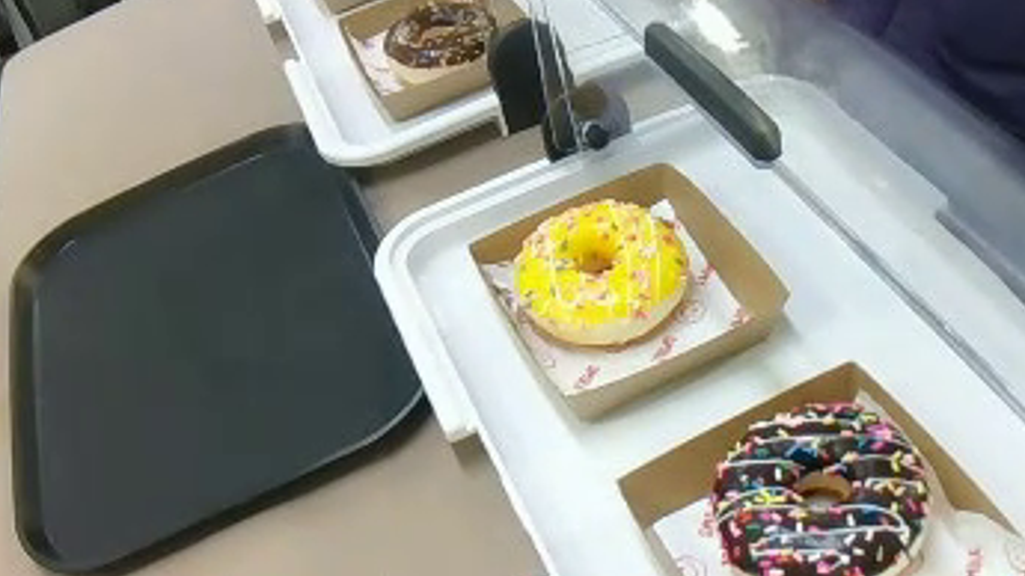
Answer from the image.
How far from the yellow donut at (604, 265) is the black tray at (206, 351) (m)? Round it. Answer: 0.28m
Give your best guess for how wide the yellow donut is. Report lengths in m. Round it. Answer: 0.09m
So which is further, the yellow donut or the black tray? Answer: The black tray
